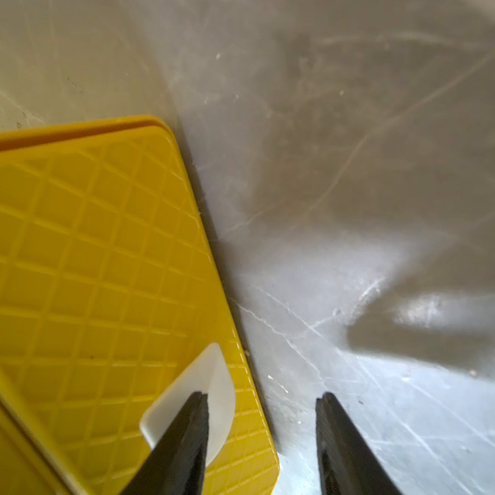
the white handle located at 217,368 left or right of hand: Left.
end effector advance needed to reach the white handle located at 217,368: 15 millimeters.
the drawer located at 67,257 lateral position vs fingertips: 50 millimeters to the left.
